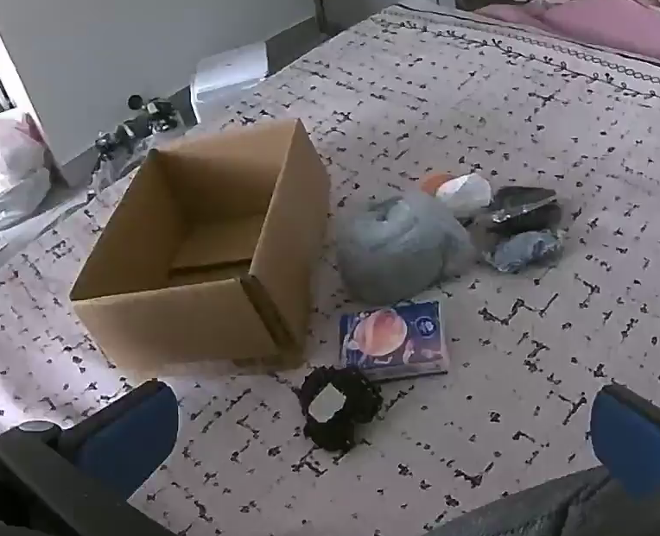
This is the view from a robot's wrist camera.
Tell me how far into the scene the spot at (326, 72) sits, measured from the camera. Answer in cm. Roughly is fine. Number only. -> 79
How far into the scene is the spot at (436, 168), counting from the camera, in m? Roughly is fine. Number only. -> 0.62
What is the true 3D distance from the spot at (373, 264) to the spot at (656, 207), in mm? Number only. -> 252
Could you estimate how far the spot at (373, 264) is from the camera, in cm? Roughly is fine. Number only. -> 46
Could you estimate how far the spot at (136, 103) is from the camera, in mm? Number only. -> 1657
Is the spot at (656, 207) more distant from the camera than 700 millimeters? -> Nope
